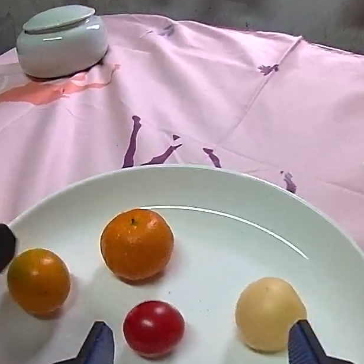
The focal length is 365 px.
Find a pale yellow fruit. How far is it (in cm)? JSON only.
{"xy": [268, 314], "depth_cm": 18.3}
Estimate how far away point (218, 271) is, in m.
0.23
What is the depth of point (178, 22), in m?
0.58
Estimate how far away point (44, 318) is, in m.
0.21
